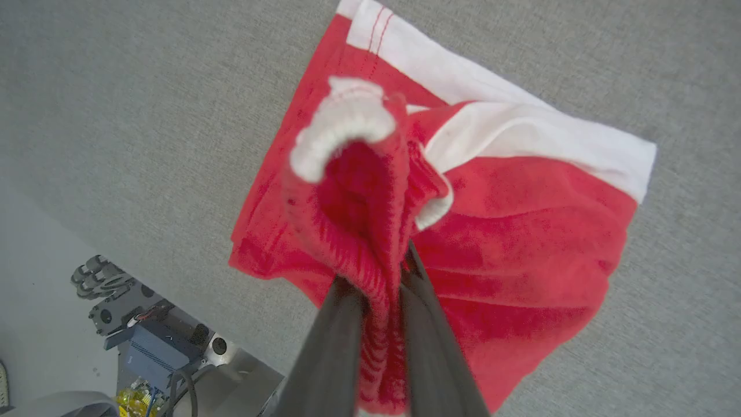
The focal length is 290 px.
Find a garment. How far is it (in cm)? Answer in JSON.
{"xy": [510, 154], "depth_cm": 13.5}
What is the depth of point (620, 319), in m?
0.144
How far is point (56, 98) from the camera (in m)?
0.190
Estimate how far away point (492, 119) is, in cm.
13.2
